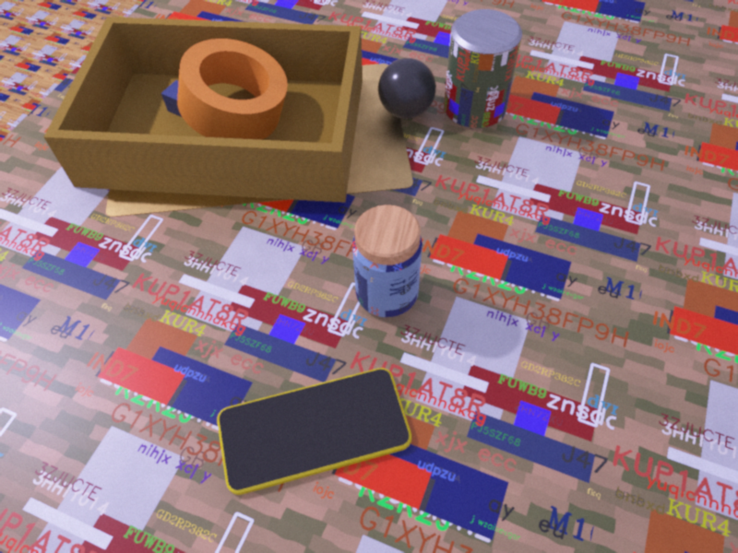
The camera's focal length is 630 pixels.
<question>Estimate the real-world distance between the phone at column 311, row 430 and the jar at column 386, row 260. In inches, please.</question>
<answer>~6.1 inches.</answer>
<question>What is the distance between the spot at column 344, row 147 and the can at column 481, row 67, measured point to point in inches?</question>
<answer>~6.6 inches.</answer>
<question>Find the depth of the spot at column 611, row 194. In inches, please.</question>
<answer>~26.5 inches.</answer>
